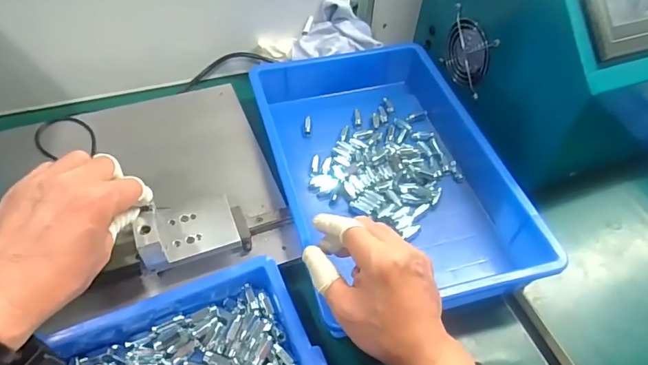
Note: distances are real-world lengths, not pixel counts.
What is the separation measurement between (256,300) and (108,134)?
0.289 m

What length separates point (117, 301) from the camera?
0.450 metres

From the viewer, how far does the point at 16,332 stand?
271 millimetres

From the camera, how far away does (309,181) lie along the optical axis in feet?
1.788

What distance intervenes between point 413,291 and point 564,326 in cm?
21.6

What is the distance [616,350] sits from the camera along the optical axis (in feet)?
1.466

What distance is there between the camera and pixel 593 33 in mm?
426

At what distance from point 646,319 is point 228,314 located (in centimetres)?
42.7

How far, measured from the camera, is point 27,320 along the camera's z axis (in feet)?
0.908

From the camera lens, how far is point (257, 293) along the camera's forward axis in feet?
1.450

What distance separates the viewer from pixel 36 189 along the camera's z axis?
30.7cm

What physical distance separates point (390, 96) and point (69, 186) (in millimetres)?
447

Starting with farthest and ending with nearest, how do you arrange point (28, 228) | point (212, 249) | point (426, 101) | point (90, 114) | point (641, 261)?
point (426, 101) → point (90, 114) → point (641, 261) → point (212, 249) → point (28, 228)

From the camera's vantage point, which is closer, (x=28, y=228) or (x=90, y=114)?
(x=28, y=228)

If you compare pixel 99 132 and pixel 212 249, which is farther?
pixel 99 132

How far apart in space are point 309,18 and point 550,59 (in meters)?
0.321

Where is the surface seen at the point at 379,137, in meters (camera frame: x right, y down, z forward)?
(0.073, -0.059, 0.595)

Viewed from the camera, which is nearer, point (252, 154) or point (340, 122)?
point (252, 154)

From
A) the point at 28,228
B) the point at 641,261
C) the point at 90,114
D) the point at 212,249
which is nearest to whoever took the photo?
the point at 28,228

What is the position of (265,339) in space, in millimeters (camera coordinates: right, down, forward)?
(-53, 142, 412)

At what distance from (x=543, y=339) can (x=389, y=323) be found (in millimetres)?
217

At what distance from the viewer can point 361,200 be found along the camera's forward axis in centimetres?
52.9

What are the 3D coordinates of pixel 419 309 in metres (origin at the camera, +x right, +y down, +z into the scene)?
(0.074, 0.098, 0.351)
